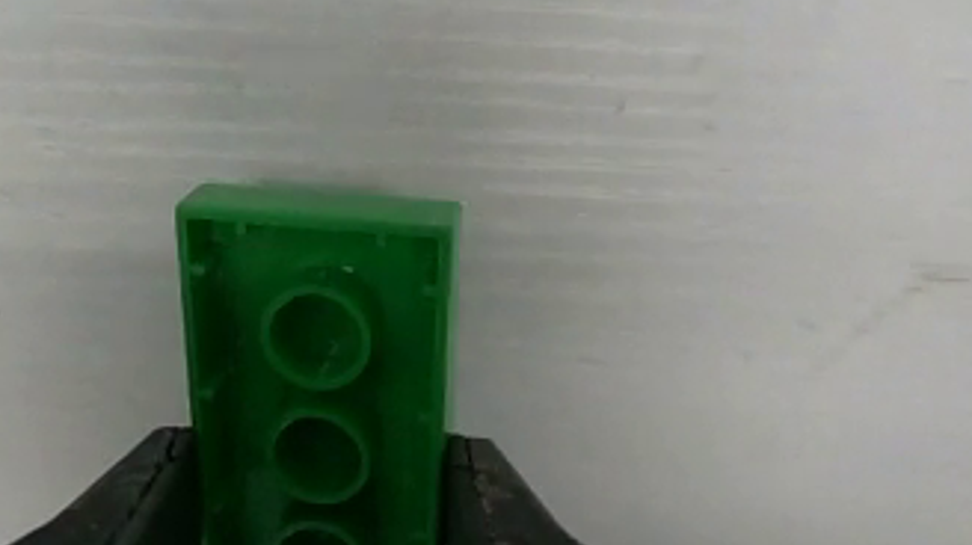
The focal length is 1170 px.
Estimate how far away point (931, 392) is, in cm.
17.5
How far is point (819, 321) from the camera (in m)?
0.171
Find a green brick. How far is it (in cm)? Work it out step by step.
Location: (318, 291)
Opposite edges: (198, 427), (444, 439)
Size in pixels = √((444 − 198)² + (439 − 427)²) = 246 px
Physical size ≈ 3.0 cm
Depth = focal length × physical size / size in pixels = 1170 × 3.0 / 246 = 14.3 cm
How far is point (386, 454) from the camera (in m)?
0.143
